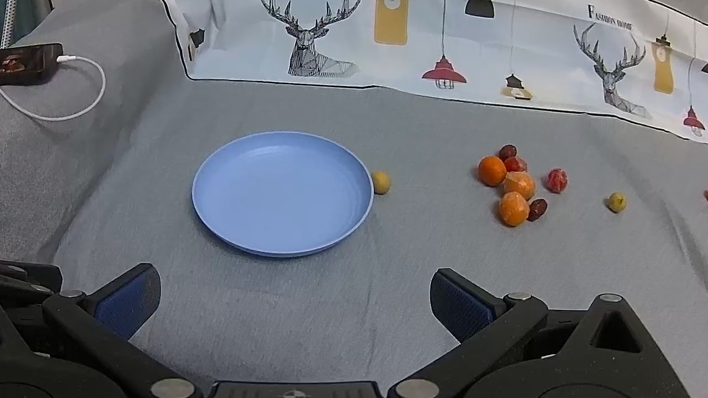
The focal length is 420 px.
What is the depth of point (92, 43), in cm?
47.8
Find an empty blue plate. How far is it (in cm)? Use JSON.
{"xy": [283, 194], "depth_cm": 48.1}
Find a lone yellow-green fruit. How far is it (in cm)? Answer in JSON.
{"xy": [617, 201], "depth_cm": 43.5}
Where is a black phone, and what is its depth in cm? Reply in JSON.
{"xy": [4, 63], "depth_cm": 39.3}
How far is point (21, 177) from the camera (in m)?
0.35
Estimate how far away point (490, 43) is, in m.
0.70
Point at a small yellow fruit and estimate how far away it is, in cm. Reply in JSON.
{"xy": [381, 181], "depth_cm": 47.9}
